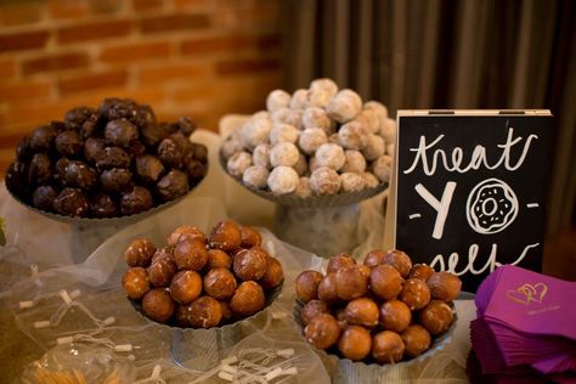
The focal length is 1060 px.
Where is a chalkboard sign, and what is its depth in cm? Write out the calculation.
Location: (472, 190)
Endpoints: (463, 287), (480, 111)
Size in the image = √((480 - 463)² + (287 - 111)²) = 177 px
Actual size ≈ 22.3 cm
Depth = focal length × actual size / size in the image = 1060 × 22.3 / 177 = 133.5 cm
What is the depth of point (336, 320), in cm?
115.9
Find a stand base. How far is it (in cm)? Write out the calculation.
Location: (318, 227)
Endpoints: (275, 224), (356, 231)
Size in the image = √((356 - 275)² + (231 - 224)²) = 81 px
Actual size ≈ 11.4 cm
Depth = focal length × actual size / size in the image = 1060 × 11.4 / 81 = 149.2 cm
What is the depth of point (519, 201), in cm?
134.6
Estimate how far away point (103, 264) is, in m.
1.408
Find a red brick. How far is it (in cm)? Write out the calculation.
Location: (229, 44)
Endpoints: (180, 46), (278, 40)
Size in the image = √((278 - 180)² + (46 - 40)²) = 98 px
Actual size ≈ 22.7 cm
Depth = focal length × actual size / size in the image = 1060 × 22.7 / 98 = 245.5 cm
